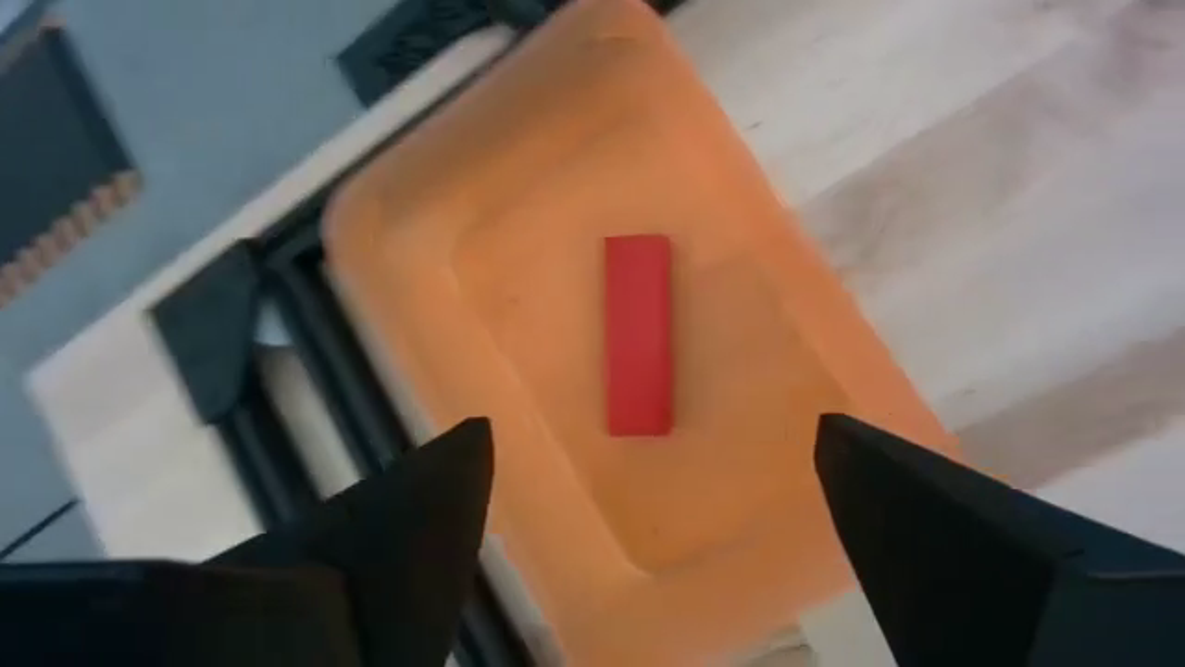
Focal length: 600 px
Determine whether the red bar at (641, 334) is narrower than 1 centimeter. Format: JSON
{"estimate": false}
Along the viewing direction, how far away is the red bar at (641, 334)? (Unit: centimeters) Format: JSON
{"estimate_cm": 23}
